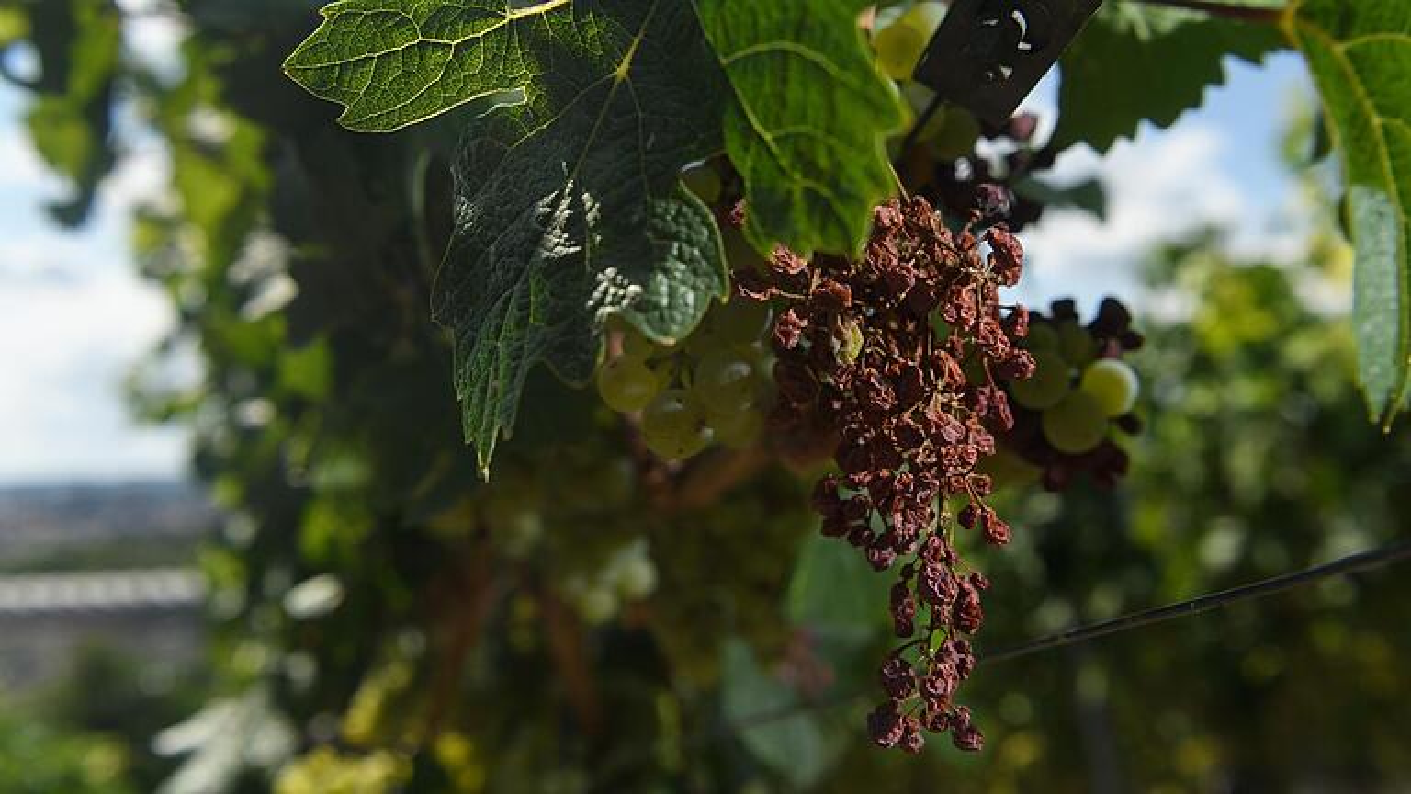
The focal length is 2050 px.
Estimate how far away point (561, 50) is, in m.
0.58
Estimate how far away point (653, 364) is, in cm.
67.5
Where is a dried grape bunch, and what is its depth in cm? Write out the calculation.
Location: (908, 431)
Endpoints: (886, 204), (919, 745)
Apparent size = sqrt((919 - 886)^2 + (745 - 204)^2) = 542 px
True size: about 15.4 cm
Distance from the camera = focal length * true size / apparent size = 2050 * 15.4 / 542 = 58.2 cm
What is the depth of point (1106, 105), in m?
0.78
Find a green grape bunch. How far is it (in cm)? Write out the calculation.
Location: (1073, 399)
Endpoints: (1046, 486), (1106, 298)
Apparent size = sqrt((1106 - 1046)^2 + (486 - 298)^2) = 197 px
True size: about 6.8 cm
Distance from the camera = focal length * true size / apparent size = 2050 * 6.8 / 197 = 70.8 cm
